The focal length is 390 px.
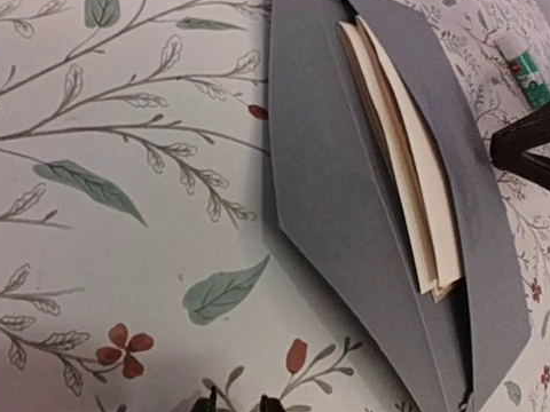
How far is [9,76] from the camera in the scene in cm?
9.4

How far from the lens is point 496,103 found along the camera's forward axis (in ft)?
0.843

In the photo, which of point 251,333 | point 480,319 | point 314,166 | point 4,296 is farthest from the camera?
point 480,319

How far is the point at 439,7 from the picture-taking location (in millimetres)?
255

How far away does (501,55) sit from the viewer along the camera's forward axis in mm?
302

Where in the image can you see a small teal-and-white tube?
(523, 63)

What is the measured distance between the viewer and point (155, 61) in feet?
0.397

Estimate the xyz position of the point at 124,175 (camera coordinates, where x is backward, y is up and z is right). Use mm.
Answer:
(-106, 9, -43)

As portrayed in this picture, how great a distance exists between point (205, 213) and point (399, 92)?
10.1 centimetres

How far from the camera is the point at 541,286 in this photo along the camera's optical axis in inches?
9.03

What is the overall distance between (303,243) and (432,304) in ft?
0.235

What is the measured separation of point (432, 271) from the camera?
0.154m

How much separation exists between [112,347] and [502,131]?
0.199m

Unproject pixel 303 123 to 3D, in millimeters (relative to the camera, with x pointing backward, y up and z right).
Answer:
(-142, 31, 11)

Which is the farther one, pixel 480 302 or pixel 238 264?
pixel 480 302

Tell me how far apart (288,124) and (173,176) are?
0.047 metres

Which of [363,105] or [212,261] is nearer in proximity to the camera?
[212,261]

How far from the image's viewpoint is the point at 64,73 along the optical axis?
103mm
